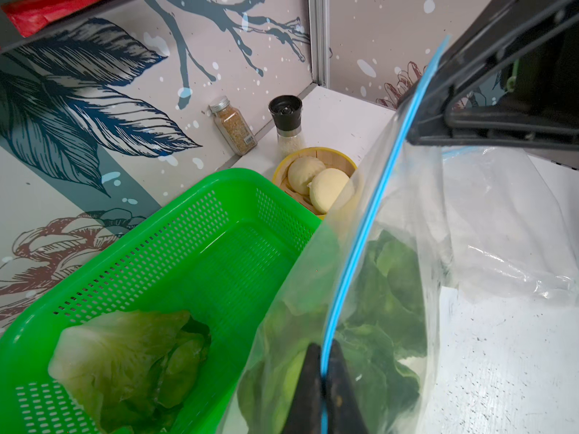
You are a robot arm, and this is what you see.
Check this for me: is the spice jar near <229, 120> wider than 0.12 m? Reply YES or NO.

NO.

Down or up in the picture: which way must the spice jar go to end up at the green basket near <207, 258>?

Down.

